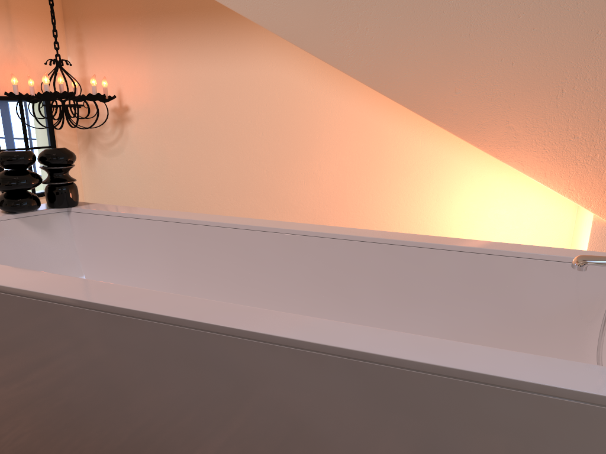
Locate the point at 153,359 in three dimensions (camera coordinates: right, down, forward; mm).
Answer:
(-270, 202, 947)

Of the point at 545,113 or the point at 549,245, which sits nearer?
the point at 545,113

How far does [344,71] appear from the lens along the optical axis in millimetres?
1902

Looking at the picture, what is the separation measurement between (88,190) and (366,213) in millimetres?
2077

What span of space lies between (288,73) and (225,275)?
5.73 feet

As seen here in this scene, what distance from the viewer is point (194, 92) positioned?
3.28 metres

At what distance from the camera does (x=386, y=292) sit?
1.49 m

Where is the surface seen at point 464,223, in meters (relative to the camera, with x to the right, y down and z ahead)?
(0.88, -0.13, 2.86)

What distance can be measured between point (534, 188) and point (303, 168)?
127cm

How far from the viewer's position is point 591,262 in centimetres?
95

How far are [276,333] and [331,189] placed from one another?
2323 mm

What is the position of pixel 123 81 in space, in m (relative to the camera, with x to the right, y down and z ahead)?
(-1.18, -1.09, 3.45)

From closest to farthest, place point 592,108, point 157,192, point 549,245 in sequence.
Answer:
point 592,108 → point 549,245 → point 157,192

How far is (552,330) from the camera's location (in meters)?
1.35

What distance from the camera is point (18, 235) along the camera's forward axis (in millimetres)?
1727

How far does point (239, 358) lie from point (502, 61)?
135 centimetres

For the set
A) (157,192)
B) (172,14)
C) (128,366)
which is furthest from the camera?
(157,192)

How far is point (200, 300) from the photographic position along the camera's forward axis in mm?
974

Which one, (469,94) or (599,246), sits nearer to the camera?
(469,94)

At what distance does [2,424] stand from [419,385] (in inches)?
39.1

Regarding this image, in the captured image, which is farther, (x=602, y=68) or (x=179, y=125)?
(x=179, y=125)

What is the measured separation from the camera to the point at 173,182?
351 centimetres

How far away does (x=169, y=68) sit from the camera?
330 centimetres
